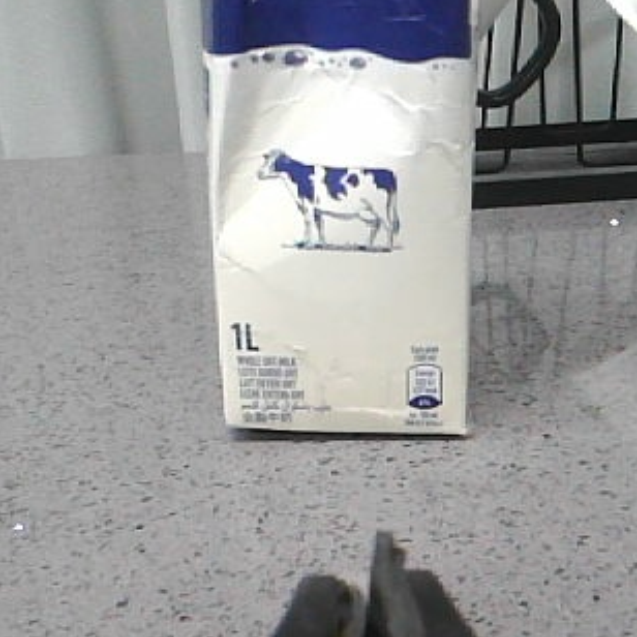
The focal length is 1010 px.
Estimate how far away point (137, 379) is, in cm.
36.1
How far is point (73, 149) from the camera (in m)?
0.689
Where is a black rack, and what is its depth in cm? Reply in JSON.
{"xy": [596, 174], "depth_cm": 53.3}
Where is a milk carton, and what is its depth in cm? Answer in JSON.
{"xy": [340, 56], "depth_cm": 26.1}
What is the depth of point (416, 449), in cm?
30.5
